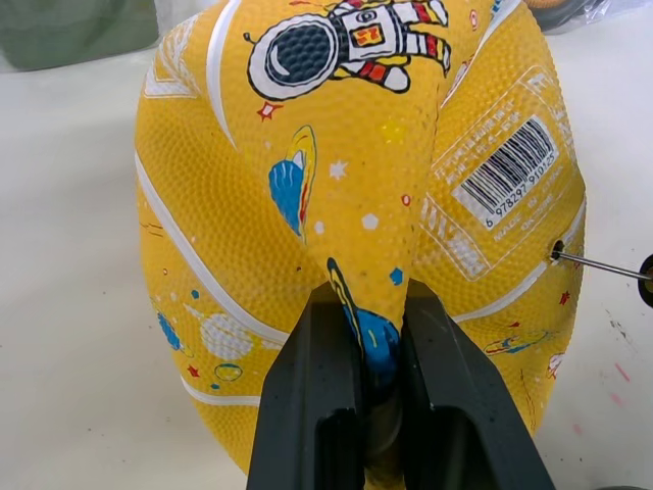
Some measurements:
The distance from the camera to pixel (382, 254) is 6.4 cm.
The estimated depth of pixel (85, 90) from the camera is 27.4 cm.
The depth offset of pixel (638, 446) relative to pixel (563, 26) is -19.9 cm.
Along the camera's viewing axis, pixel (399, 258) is 6.5 cm out.
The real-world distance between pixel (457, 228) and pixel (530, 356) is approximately 5.5 cm.
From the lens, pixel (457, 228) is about 10.6 cm away.
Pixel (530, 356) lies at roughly 12.8 cm from the camera.
